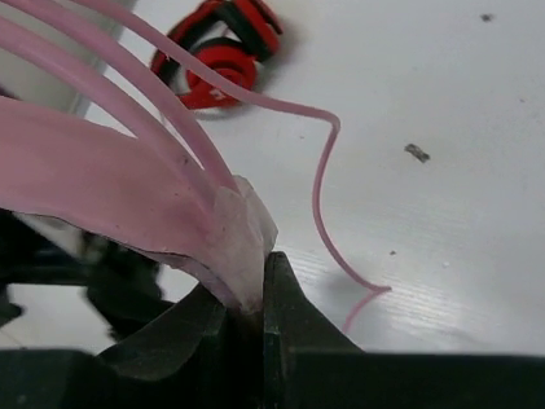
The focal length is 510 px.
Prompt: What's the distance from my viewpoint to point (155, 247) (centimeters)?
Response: 9.7 cm

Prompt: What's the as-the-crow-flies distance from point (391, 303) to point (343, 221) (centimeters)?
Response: 10.1 cm

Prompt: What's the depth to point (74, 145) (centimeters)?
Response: 10.3 cm

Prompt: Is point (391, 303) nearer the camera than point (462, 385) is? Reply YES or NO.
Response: NO

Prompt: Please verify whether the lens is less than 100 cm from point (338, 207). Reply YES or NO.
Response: YES

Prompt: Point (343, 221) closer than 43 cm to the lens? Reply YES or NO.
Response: NO

